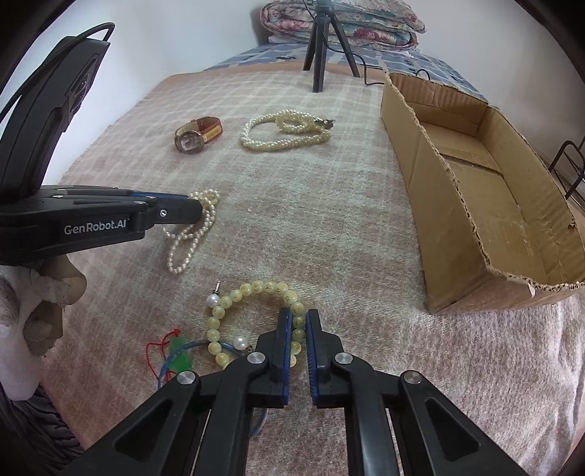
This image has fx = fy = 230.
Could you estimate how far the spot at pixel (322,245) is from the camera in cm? The spot at pixel (322,245) sits about 14.9 cm away.
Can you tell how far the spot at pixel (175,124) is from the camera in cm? 28.4 cm from the camera.
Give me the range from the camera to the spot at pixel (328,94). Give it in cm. Somewhere near 29.4 cm.
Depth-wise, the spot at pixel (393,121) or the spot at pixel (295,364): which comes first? The nearer one is the spot at pixel (295,364).
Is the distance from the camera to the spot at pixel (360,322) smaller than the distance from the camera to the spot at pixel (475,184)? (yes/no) Yes.
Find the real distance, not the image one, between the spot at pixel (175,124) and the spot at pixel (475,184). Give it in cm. 40.2 cm
